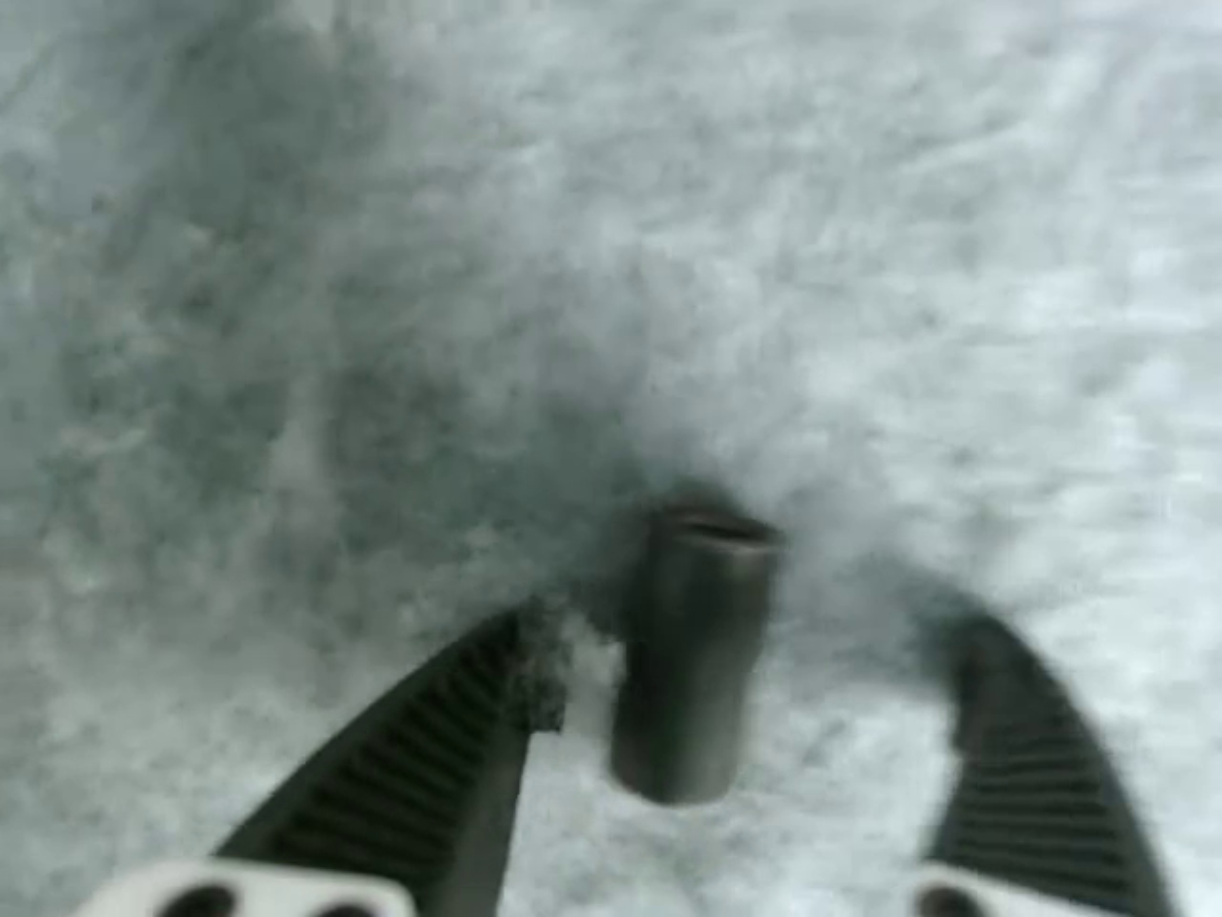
- Longest side of the dark sleeve — how long, in inches?
- 1.5 inches
- how wide would u say the dark sleeve is
(in inches)
- 0.6 inches
- How much distance separates the camera from the dark sleeve, in inches?
- 4.0 inches
